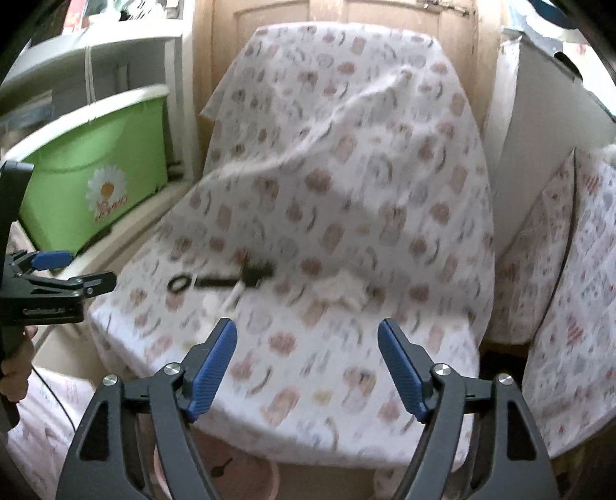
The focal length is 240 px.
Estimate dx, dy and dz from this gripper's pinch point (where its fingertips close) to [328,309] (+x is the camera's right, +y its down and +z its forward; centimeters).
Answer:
(2.6, 3.0, 17.8)

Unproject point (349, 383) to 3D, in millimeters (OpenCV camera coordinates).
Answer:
(45, 135, 230)

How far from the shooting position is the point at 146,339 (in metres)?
0.25

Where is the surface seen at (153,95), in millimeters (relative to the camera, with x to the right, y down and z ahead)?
(-336, -355, 337)

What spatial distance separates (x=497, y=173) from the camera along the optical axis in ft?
1.04

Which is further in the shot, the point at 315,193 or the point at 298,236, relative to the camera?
the point at 298,236

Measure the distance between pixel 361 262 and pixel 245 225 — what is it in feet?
0.59

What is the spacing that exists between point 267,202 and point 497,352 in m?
0.77

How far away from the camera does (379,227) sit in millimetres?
277

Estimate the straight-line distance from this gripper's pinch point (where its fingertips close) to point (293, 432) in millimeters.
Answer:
146

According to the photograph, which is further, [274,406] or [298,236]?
[298,236]

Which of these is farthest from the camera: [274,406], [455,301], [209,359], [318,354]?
[455,301]

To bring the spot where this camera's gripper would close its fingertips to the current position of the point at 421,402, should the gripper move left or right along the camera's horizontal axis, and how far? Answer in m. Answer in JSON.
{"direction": "right", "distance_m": 0.035}

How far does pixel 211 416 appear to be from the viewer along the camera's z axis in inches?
8.91

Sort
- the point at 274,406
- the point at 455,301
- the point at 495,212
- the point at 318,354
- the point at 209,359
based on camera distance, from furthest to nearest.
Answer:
the point at 495,212 → the point at 455,301 → the point at 318,354 → the point at 274,406 → the point at 209,359

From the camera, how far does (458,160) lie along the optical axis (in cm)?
26.7

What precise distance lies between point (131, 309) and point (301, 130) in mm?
382

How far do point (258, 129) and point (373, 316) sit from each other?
1.240ft

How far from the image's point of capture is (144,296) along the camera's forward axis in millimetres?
297

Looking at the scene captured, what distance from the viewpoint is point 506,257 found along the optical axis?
1.235ft

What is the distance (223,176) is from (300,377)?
0.937ft

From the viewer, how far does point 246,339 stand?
0.27m

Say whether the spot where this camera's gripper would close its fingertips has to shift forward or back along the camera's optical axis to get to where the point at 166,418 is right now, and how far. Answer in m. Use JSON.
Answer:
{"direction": "back", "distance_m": 0.082}

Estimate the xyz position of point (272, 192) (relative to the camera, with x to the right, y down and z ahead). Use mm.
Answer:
(-47, -88, 300)

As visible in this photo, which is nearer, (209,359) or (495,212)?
(209,359)

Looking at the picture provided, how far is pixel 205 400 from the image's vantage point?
67 millimetres

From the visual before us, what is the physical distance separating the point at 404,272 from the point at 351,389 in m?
0.17
